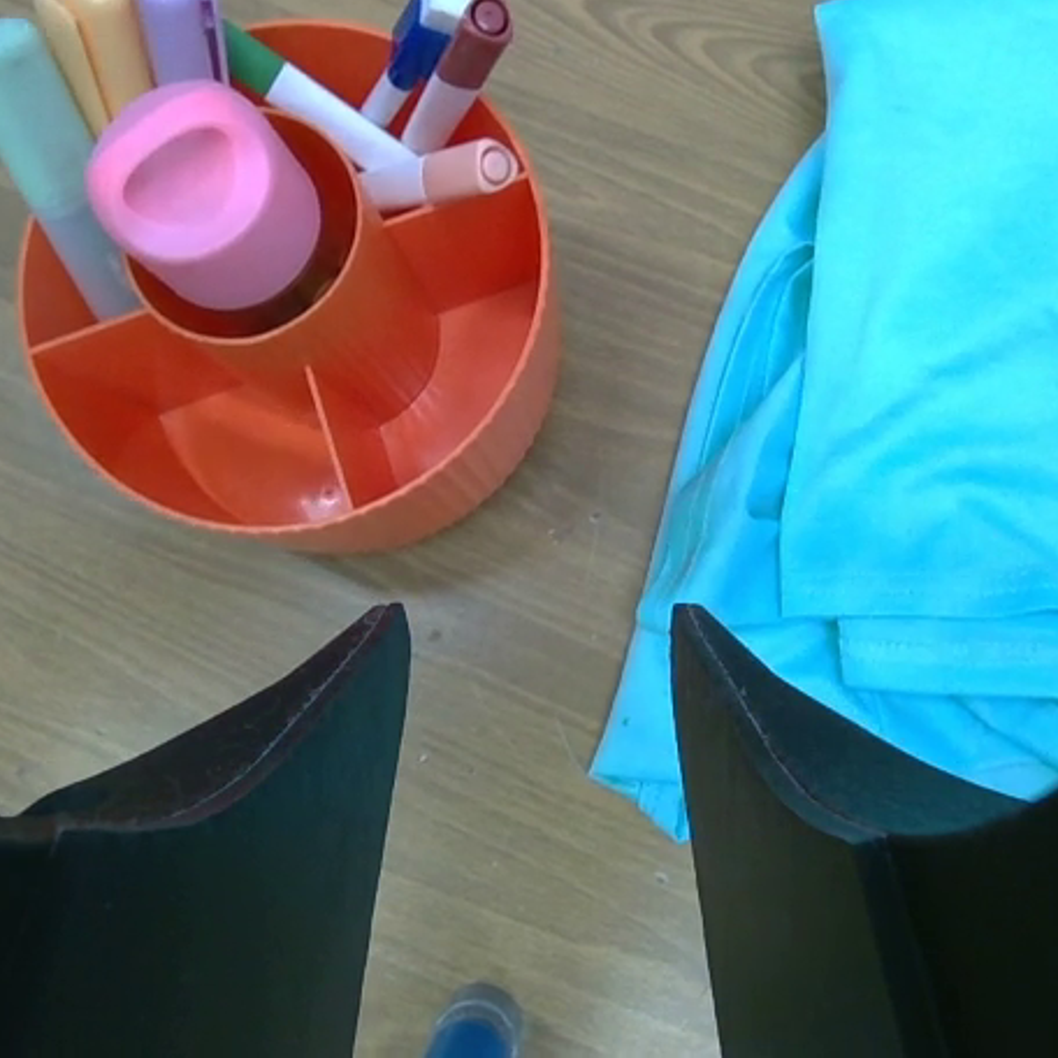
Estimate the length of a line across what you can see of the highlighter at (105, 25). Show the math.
True size ≈ 1.4 cm
Opposite edges: (81, 38), (133, 11)
Apparent size = sqrt((133 - 81)^2 + (38 - 11)^2) = 59 px
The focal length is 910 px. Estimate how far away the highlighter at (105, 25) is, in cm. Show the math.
Depth = focal length * true size / apparent size = 910 * 1.4 / 59 = 21.6 cm
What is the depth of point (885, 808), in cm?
6.8
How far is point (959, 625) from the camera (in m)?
0.295
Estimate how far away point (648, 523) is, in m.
0.328
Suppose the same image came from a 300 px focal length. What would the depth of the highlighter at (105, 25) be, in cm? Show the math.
Depth = focal length * true size / apparent size = 300 * 1.4 / 59 = 7.1 cm
